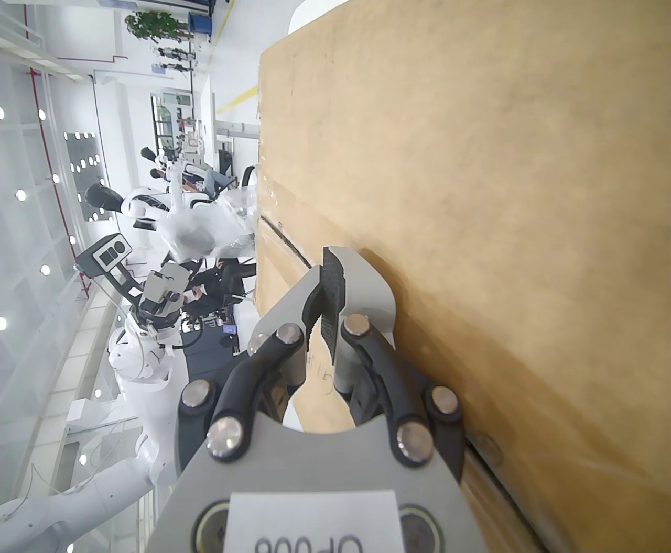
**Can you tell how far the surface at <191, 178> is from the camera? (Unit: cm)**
354.3

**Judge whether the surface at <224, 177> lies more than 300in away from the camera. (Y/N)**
N

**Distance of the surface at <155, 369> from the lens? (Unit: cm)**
41.1

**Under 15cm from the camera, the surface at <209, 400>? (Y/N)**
Y

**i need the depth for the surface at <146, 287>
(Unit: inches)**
13.2

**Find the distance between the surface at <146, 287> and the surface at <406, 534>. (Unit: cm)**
39.0

